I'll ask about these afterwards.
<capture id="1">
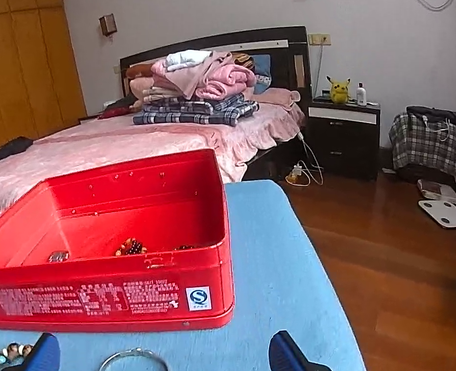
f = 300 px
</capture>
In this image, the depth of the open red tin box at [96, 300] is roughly 0.18m.
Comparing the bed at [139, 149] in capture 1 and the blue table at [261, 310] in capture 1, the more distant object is the bed.
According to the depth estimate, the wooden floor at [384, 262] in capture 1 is 1.07m from the camera.
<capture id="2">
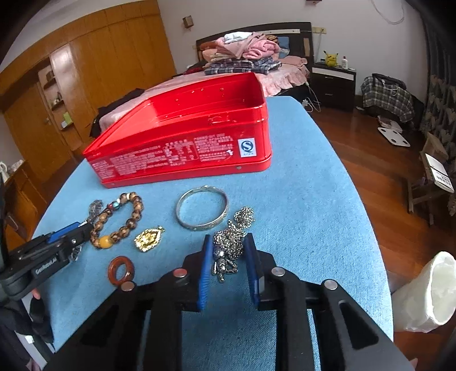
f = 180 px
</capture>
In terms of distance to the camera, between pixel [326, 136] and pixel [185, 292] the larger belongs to pixel [326, 136].
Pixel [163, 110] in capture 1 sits 1.49m from the camera.
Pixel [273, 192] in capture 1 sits 0.43m from the camera.
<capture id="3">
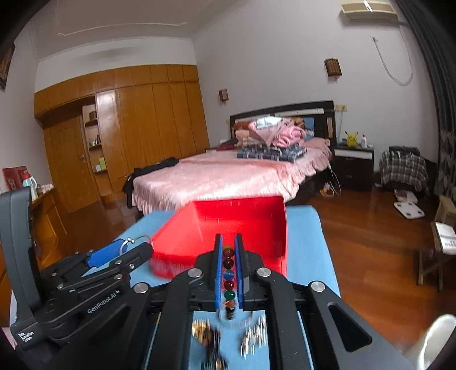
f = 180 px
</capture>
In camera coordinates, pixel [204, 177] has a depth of 1.16m.
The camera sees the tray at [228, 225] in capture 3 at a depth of 0.45m.
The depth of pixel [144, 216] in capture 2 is 0.17m.
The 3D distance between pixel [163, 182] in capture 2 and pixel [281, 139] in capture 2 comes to 0.16m.
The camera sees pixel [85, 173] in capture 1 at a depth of 0.37m.
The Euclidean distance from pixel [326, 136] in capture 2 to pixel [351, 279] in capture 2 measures 1.34m.
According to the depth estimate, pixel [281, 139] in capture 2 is 0.22m from the camera.
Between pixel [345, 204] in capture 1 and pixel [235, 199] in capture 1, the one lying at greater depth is pixel [345, 204] in capture 1.
